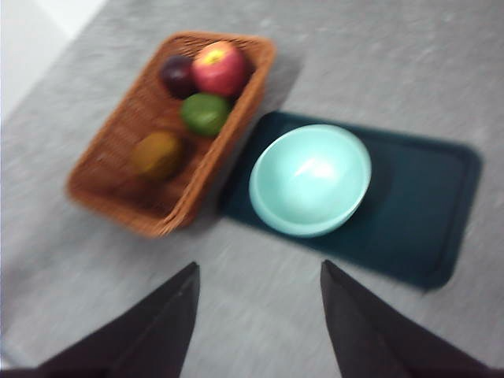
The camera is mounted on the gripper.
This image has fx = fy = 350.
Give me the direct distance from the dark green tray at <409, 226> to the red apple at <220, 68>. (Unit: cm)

The dark green tray at <409, 226> and the red apple at <220, 68> are 30.1 cm apart.

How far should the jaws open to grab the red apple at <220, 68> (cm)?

A gripper closing on the red apple at <220, 68> needs an opening of about 7.3 cm.

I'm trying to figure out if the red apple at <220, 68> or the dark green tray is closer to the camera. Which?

For the red apple at <220, 68> versus the dark green tray, closer to the camera is the dark green tray.

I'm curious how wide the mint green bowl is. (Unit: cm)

Edge to edge, the mint green bowl spans 12.8 cm.

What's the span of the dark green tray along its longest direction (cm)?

The longest visible dimension of the dark green tray is 26.8 cm.

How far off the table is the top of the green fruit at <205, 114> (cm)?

Measured up from the table, the highest point of the green fruit at <205, 114> is at 6.3 cm.

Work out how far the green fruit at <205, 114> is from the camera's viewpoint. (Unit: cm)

In camera coordinates, the green fruit at <205, 114> has a depth of 45.3 cm.

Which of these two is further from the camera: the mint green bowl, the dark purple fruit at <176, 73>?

Of the mint green bowl and the dark purple fruit at <176, 73>, the one sitting further away is the dark purple fruit.

